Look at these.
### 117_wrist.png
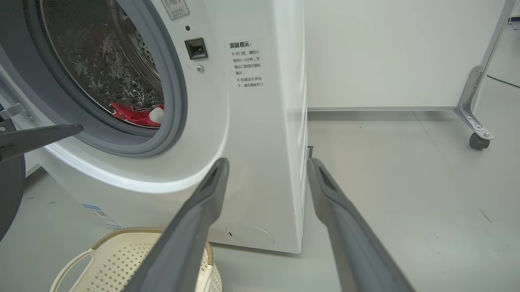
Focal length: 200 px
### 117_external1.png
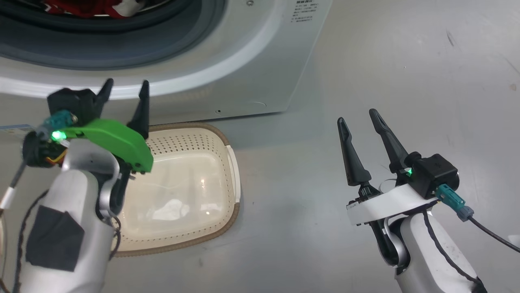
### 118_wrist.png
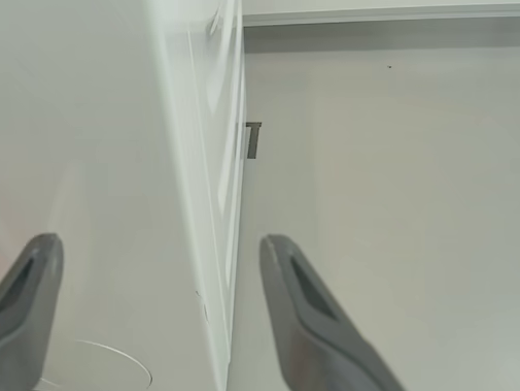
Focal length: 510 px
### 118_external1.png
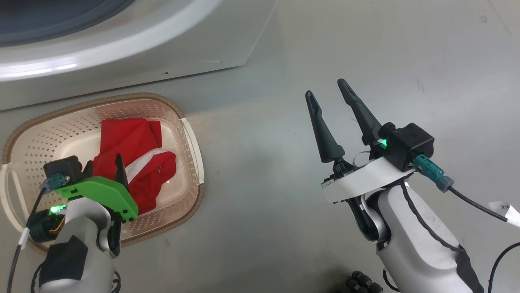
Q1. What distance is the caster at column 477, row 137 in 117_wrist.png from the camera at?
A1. Approximately 600 millimeters

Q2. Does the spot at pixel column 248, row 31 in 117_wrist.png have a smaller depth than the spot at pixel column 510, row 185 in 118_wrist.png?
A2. Yes

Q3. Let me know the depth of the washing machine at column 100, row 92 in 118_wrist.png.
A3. Approximately 201 millimeters

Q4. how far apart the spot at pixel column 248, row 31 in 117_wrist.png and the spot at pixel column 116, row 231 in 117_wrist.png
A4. Approximately 465 millimeters

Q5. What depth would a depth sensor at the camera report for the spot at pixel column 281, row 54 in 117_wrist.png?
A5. Approximately 192 millimeters

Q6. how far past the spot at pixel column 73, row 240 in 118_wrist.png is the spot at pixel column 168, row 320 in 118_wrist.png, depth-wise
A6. Approximately 52 millimeters

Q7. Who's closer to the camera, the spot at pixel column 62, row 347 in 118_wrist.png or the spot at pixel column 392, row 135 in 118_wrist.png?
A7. The spot at pixel column 62, row 347 in 118_wrist.png

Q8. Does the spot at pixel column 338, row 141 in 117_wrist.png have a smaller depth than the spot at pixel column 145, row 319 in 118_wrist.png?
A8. No

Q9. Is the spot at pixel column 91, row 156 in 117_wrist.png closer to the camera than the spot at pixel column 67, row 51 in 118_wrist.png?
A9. No

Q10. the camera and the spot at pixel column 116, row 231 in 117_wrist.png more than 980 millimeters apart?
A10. No

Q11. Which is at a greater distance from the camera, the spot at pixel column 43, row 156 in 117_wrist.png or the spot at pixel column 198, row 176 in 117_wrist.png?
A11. The spot at pixel column 43, row 156 in 117_wrist.png

